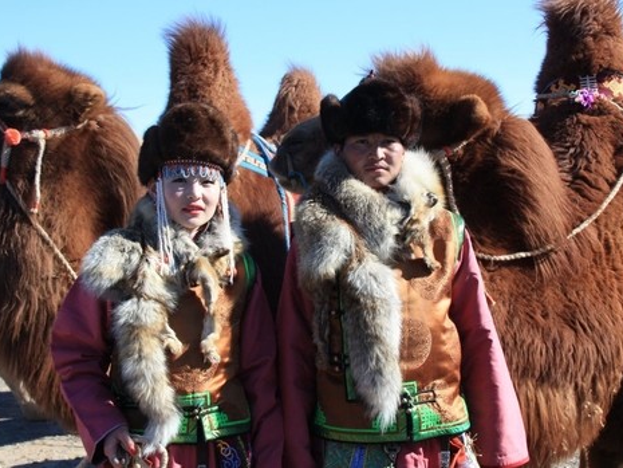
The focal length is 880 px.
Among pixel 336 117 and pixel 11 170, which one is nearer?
pixel 336 117

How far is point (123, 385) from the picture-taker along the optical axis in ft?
8.74

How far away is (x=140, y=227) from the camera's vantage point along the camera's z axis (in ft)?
9.22

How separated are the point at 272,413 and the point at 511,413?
28.6 inches

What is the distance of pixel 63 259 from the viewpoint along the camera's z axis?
3.87 metres

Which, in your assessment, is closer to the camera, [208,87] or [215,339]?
[215,339]

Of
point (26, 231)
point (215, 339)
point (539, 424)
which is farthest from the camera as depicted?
point (26, 231)

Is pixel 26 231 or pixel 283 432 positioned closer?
pixel 283 432

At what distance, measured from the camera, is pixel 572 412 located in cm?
340

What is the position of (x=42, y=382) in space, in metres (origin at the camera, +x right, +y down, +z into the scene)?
(-1.21, 0.67, 3.89)

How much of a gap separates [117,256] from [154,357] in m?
0.33

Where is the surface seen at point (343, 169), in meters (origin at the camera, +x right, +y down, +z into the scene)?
(0.10, -0.20, 2.78)

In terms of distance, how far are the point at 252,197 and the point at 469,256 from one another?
135cm

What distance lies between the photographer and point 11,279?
3.91m

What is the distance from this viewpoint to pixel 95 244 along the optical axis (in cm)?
269

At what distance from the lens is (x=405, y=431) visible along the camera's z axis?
2.63 meters

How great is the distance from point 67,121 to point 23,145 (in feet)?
0.76

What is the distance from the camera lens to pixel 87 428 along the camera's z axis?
256 cm

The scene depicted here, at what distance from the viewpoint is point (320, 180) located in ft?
9.14

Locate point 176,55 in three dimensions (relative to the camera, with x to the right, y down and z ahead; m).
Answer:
(-0.63, -0.83, 4.07)

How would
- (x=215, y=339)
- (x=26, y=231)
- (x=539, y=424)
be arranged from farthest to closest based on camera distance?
(x=26, y=231) > (x=539, y=424) > (x=215, y=339)

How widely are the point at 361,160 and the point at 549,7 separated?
6.92ft

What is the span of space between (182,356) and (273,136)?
293 centimetres
